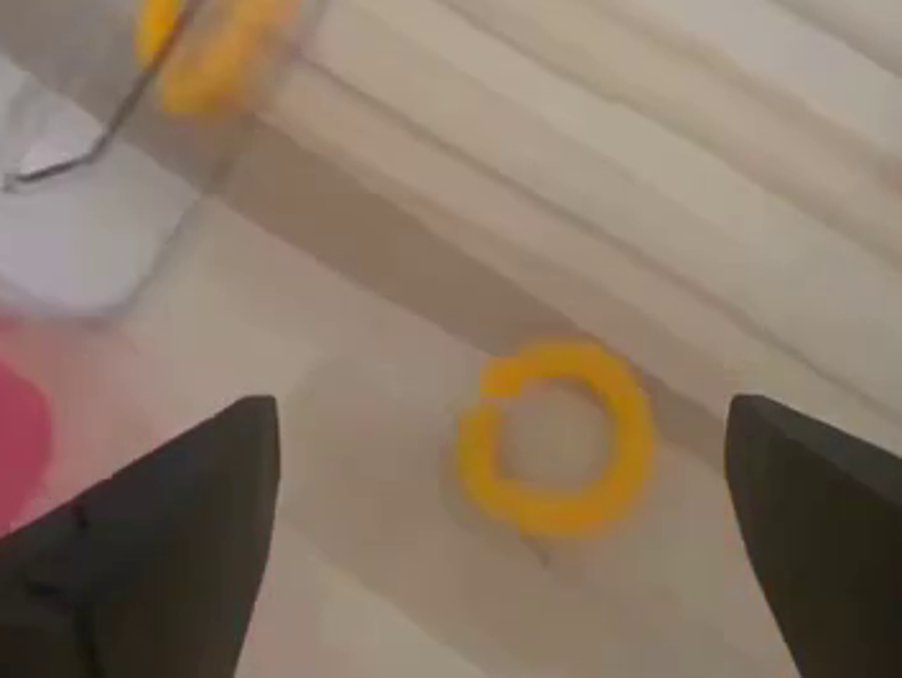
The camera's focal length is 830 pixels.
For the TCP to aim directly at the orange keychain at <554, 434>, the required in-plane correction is 2.4 centimetres right and 6.6 centimetres down.
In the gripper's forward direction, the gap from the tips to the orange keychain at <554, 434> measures 11.1 centimetres.
